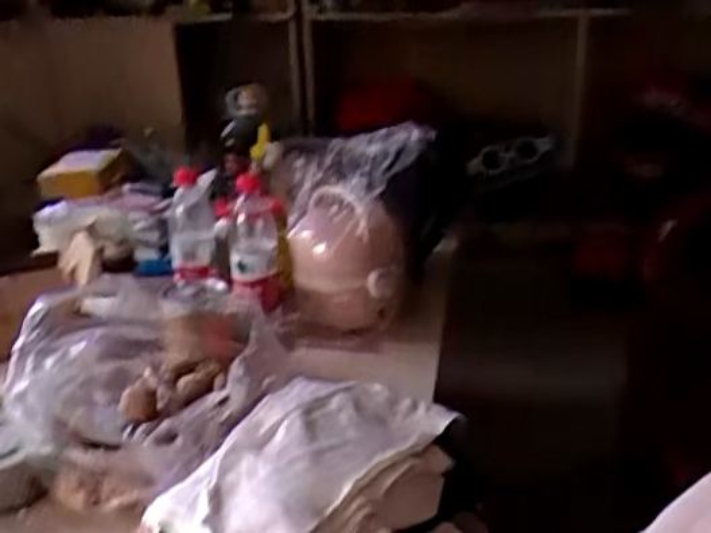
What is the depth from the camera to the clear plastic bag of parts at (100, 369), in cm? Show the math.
Edges: (7, 370), (282, 370)
Real size parallel to the image plane ≈ 29.6 cm
Size in pixels = 282 − 7 = 275 px
Focal length ≈ 750 px
Distance = focal length × real size ÷ size in pixels = 750 × 29.6 ÷ 275 = 80.7 cm
